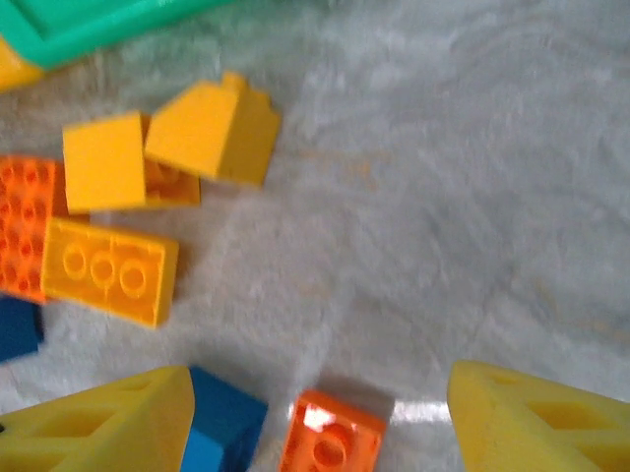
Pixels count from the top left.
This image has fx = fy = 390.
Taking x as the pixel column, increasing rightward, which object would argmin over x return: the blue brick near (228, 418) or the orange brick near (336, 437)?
the blue brick
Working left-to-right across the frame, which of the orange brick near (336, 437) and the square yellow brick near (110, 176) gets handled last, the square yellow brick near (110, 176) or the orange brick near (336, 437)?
the orange brick
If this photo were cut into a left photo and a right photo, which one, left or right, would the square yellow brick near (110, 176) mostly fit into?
left
